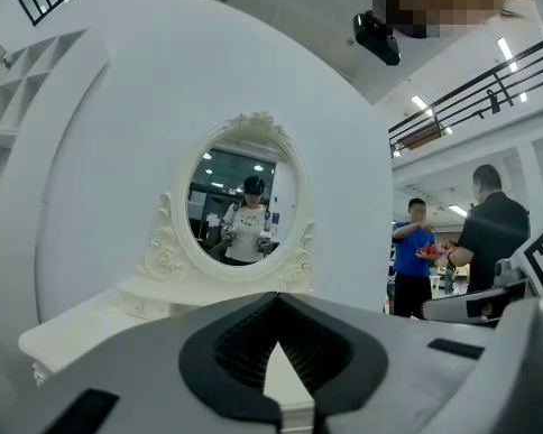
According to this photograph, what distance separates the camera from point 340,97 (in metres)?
0.89

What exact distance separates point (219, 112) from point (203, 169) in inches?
11.20

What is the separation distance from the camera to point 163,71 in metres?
0.62

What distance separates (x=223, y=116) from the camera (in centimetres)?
67.9

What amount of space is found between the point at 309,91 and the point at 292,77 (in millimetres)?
126

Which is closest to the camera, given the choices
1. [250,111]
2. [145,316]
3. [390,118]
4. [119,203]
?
[145,316]

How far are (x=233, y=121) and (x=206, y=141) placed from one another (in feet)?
0.47

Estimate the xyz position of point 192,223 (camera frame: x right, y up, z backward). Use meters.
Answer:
(-0.302, -0.027, -0.617)

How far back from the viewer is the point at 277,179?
0.73 m

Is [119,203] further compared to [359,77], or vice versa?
[359,77]

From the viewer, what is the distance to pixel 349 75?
169.89 inches

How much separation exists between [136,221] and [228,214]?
36.7 cm

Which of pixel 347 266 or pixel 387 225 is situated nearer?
pixel 347 266

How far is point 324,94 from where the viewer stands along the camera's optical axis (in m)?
0.85

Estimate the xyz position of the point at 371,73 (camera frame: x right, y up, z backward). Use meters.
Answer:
(3.137, 4.523, -3.827)

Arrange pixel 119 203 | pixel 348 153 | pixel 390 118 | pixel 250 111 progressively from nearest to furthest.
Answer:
pixel 119 203, pixel 250 111, pixel 348 153, pixel 390 118

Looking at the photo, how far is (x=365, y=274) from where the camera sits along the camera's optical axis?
2.667 feet

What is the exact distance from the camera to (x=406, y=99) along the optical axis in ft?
11.91

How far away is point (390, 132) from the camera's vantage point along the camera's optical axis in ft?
11.17

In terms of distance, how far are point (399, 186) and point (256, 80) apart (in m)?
3.64

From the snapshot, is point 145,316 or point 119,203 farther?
point 119,203

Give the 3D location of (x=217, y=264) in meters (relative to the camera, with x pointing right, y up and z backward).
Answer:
(-0.204, -0.177, -0.612)

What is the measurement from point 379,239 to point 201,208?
938mm
